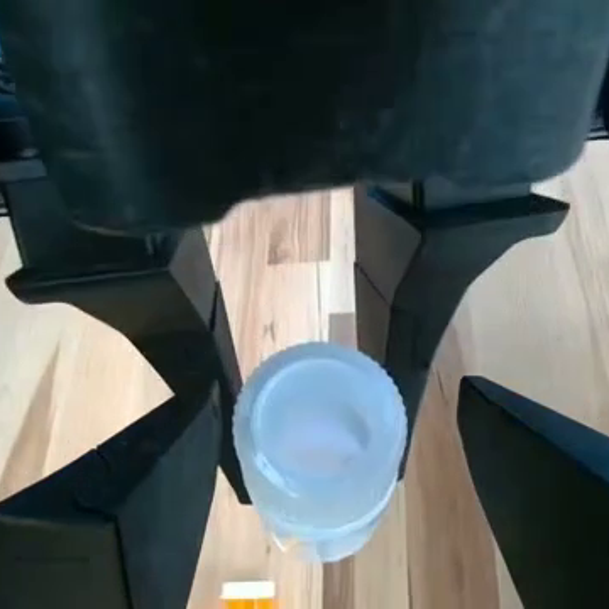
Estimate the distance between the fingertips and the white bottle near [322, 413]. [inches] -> 0.4
